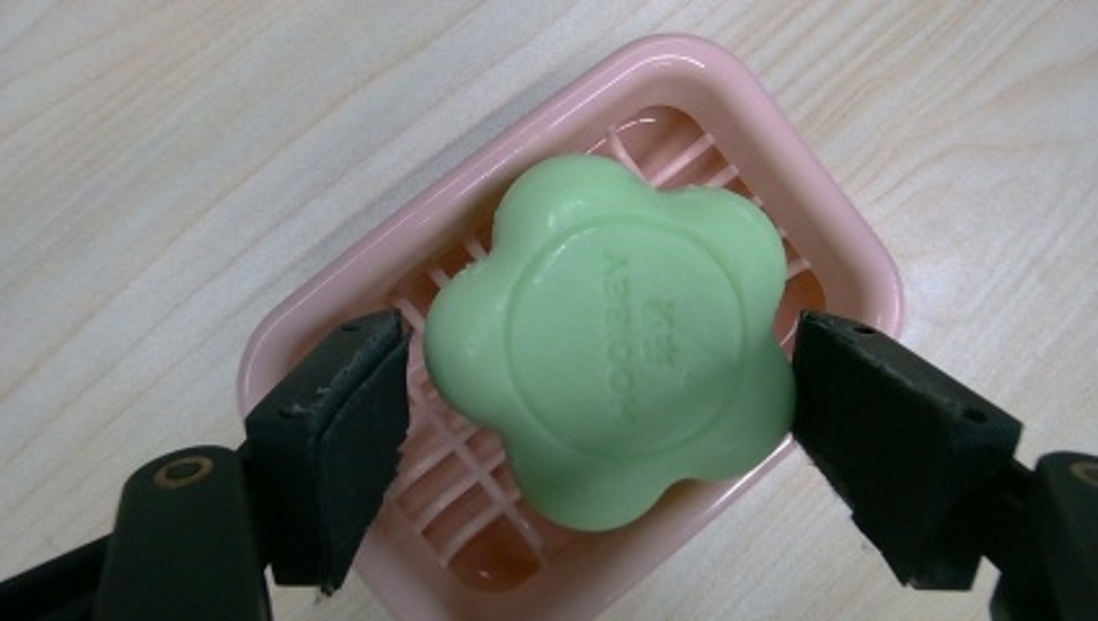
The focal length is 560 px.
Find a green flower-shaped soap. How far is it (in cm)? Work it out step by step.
Position in the image: (604, 355)
Edge pixels: (511, 190), (739, 473)
Apparent size = sqrt((739 - 511)**2 + (473 - 190)**2) = 363 px
Physical size ~ 5.2 cm
Distance = focal length * physical size / apparent size = 560 * 5.2 / 363 = 8.0 cm
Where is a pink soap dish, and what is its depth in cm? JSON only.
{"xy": [734, 143], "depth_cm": 12.0}
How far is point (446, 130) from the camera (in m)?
0.141
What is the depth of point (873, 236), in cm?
11.5
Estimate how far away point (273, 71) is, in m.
0.138
